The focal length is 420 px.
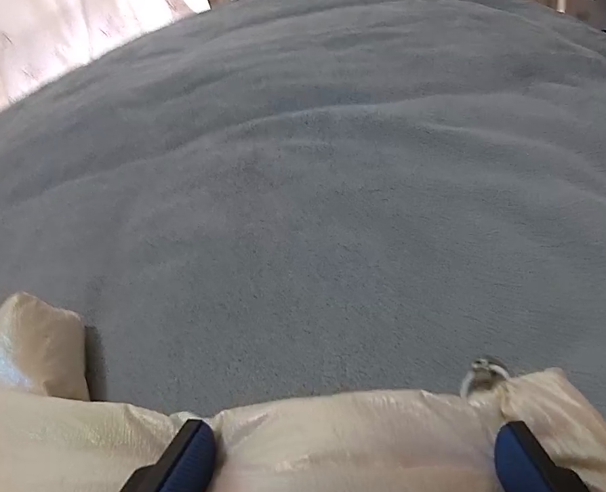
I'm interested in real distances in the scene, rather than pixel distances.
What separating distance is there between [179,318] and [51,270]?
4.98 inches

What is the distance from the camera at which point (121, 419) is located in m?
0.127

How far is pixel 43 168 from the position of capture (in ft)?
1.231

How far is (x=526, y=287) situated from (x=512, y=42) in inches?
13.01

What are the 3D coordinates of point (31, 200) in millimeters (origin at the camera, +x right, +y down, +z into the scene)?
(-252, -52, 331)

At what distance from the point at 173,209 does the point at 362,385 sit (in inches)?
6.43

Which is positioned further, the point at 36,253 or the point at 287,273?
the point at 36,253

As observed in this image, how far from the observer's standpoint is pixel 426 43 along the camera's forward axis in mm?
373

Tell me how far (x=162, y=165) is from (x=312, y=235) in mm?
153

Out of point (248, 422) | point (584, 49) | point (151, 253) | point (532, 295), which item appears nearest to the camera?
point (248, 422)

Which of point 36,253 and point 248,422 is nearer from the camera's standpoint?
point 248,422

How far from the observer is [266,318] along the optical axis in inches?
6.76

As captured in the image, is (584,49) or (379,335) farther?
(584,49)

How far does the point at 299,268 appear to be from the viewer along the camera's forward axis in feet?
0.618

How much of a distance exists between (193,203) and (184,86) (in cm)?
23.0

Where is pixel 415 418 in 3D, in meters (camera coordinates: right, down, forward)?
(0.031, 0.048, 0.107)

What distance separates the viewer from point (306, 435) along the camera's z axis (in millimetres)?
105

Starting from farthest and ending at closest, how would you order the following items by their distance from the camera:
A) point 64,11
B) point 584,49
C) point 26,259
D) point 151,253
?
point 64,11
point 584,49
point 26,259
point 151,253

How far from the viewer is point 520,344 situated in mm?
135

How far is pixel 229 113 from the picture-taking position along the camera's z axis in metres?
0.329

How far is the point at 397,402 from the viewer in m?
0.113

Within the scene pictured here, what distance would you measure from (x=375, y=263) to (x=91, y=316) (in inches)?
5.80

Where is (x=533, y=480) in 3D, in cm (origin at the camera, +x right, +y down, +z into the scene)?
(5.0, 5.0, 7.1)
